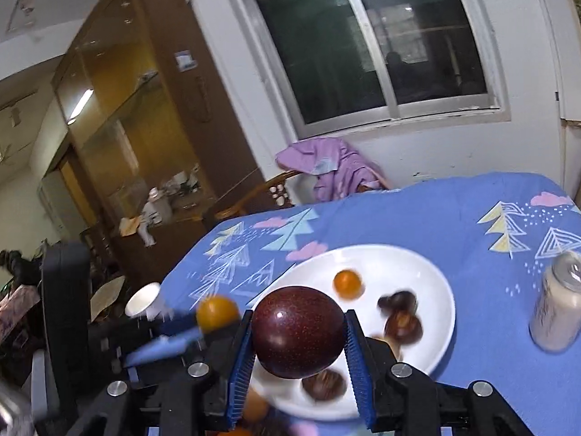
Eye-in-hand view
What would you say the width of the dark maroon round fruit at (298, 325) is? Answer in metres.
Approx. 0.04 metres.
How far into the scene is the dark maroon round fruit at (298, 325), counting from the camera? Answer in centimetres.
Approx. 10 centimetres.
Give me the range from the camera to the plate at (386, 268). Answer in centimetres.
Approx. 37 centimetres.
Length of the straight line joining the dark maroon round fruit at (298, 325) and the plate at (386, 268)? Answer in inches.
Approx. 12 inches.
